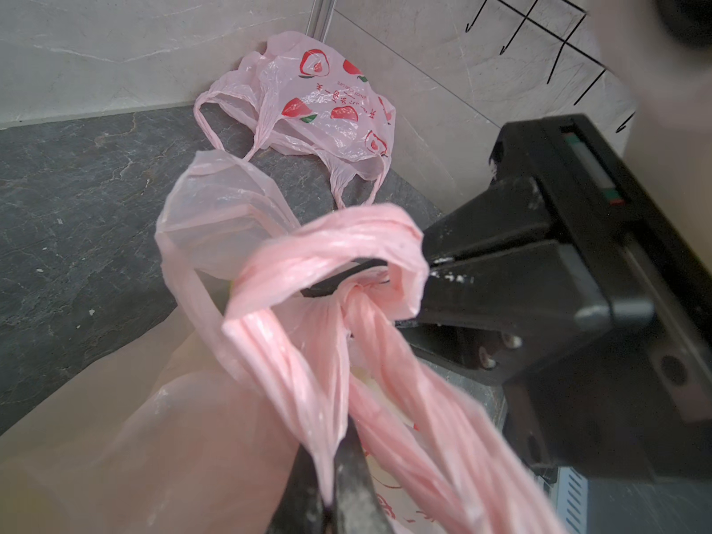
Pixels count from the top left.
Input: Under 30 centimetres from the camera, the spot at (x=263, y=36)?
a) Yes
b) No
Output: b
Input: From where this photo was taken, how far away is the spot at (x=636, y=262)?
a) 22.9 centimetres
b) 13.7 centimetres
c) 8.2 centimetres
d) 38.2 centimetres
Output: c
Input: Which has the larger depth value, the spot at (x=36, y=174) or the spot at (x=338, y=107)?
a) the spot at (x=338, y=107)
b) the spot at (x=36, y=174)
Output: a
Input: Estimate the distance between the camera and the spot at (x=285, y=66).
a) 55.6 centimetres
b) 37.6 centimetres
Output: a
Input: The spot at (x=560, y=50) closer than the spot at (x=569, y=322)?
a) Yes
b) No
Output: b
Input: The spot at (x=263, y=36) and the spot at (x=636, y=262): distance?
a) 74.9 centimetres
b) 132.2 centimetres
Output: a
